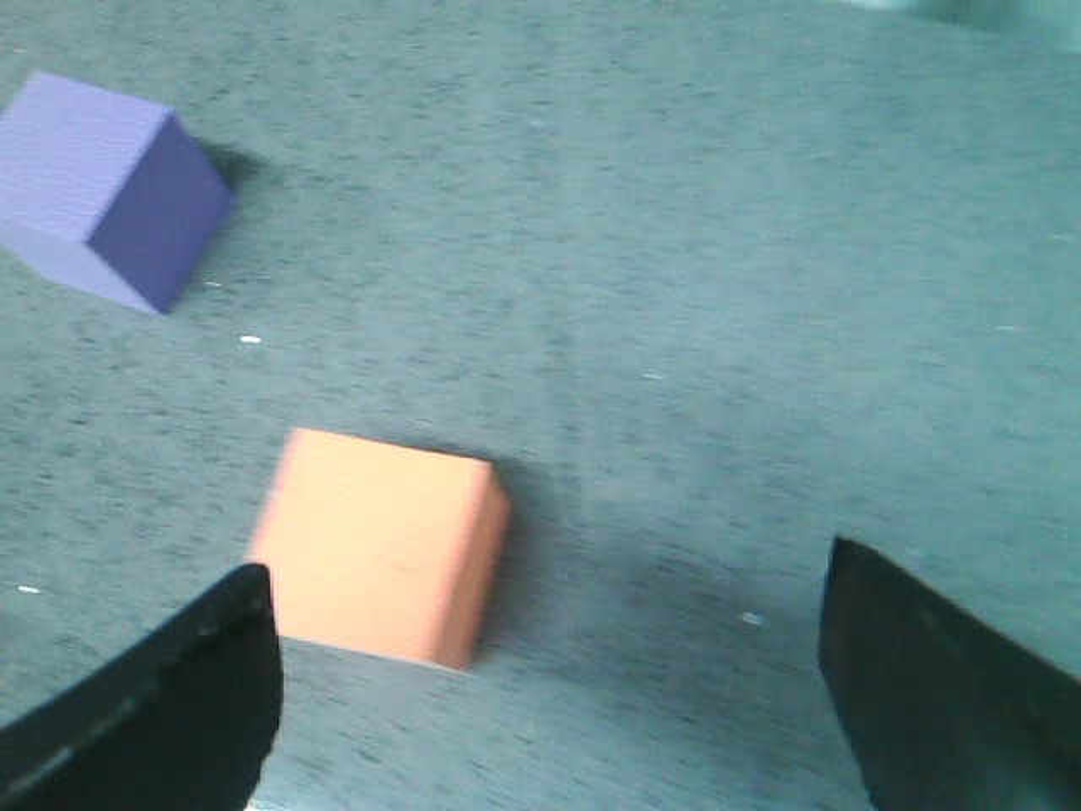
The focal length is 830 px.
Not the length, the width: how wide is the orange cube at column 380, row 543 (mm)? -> I'd put it at 58 mm.
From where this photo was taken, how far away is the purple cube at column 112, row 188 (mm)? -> About 286 mm.
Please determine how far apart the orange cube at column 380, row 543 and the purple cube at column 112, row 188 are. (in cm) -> approx 15.8 cm
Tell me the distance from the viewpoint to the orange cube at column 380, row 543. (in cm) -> I'd say 23.8 cm.
